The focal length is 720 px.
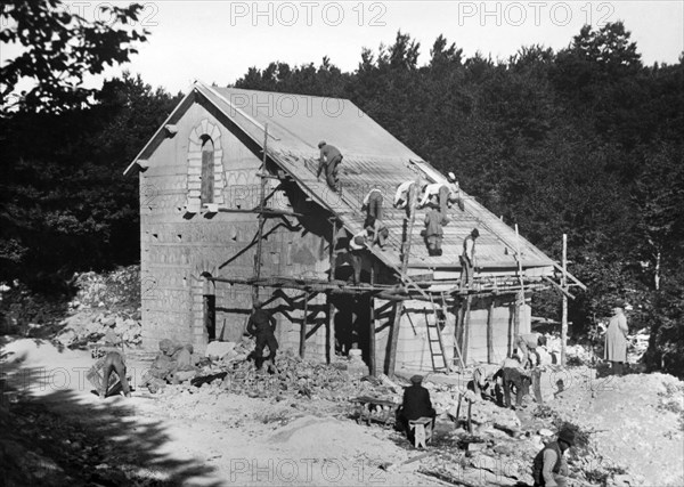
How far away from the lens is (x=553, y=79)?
59.6 meters

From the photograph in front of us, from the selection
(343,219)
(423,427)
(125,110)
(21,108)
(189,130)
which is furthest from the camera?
(125,110)

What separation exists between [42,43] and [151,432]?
8486 millimetres

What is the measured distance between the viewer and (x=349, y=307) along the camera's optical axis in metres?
22.4

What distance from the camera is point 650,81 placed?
53219 millimetres

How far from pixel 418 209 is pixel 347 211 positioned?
3012 mm

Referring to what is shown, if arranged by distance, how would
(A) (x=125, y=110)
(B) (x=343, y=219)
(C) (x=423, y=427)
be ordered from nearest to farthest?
(C) (x=423, y=427) < (B) (x=343, y=219) < (A) (x=125, y=110)

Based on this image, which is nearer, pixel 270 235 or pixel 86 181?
pixel 270 235

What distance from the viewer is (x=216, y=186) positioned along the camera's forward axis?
79.0 feet

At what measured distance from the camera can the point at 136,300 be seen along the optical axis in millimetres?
32781

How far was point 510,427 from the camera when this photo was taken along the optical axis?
1450cm

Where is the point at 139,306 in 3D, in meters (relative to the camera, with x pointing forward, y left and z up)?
(32.31, 9.02, -2.80)

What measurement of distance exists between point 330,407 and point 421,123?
134ft

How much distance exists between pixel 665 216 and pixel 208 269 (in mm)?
18137

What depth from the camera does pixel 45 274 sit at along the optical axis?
33469 millimetres

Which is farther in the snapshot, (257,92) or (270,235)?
(257,92)

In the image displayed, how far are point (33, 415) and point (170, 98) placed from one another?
47492 millimetres

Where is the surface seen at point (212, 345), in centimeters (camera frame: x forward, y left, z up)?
(2255, 403, -316)

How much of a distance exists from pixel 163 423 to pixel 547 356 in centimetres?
1398

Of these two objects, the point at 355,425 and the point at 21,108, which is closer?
the point at 21,108

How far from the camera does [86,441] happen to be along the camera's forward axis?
13906 mm

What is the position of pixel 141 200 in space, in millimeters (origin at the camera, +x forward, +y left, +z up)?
(27219, 7516, 1627)

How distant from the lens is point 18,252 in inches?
1264
